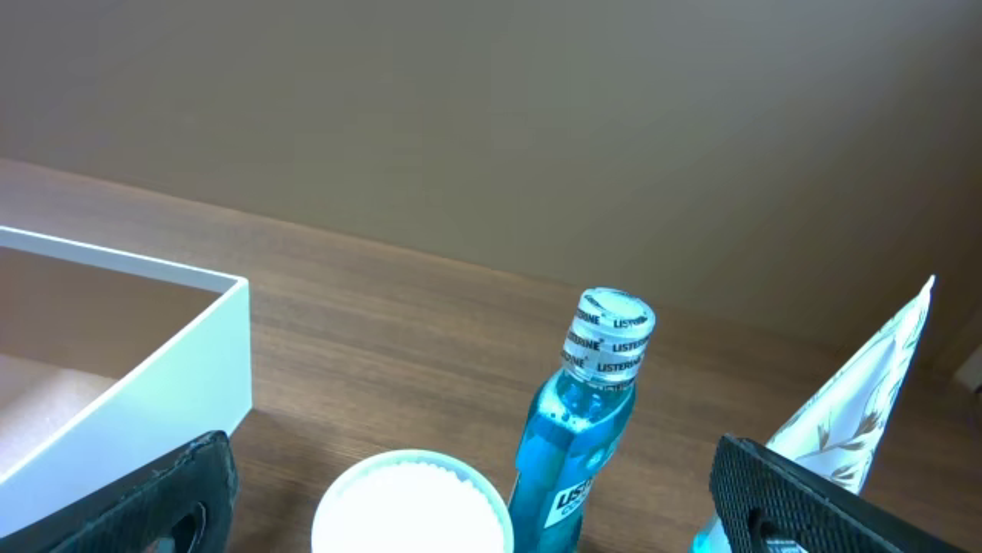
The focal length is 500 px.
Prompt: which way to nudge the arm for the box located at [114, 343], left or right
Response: From what I can see, left.

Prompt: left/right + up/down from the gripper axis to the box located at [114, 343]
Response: Aligning the claw with the box located at [114, 343] in the gripper's frame takes 0.248 m to the left and 0.106 m down.

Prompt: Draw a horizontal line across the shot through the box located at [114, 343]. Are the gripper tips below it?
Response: Yes.

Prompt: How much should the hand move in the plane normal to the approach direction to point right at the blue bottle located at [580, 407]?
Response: It's 0.037 m to the right and 0.061 m down in the gripper's frame.

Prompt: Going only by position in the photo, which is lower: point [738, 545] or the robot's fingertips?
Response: Point [738, 545] is lower in the photo.

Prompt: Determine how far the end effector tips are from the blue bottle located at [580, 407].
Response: Distance is 0.114 m.

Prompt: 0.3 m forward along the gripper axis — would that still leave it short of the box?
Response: No

